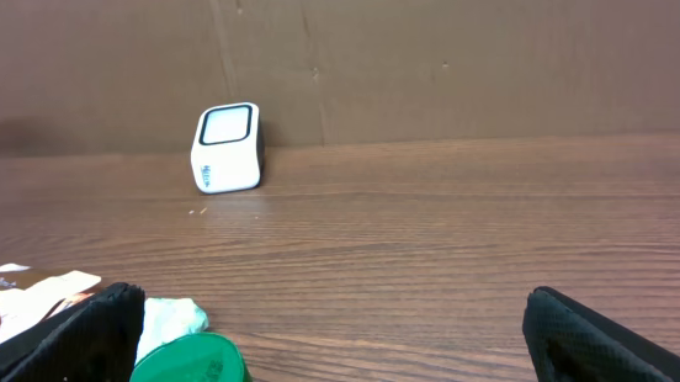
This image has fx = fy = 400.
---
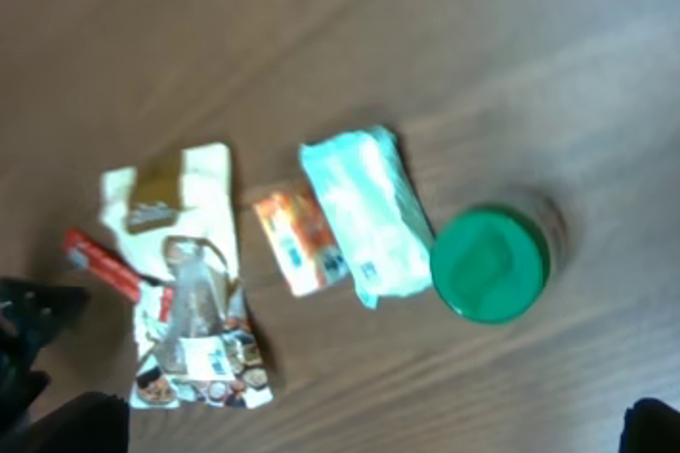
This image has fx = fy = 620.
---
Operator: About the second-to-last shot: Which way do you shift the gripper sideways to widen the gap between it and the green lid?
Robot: Right.
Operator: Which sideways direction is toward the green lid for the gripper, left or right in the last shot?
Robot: Right.
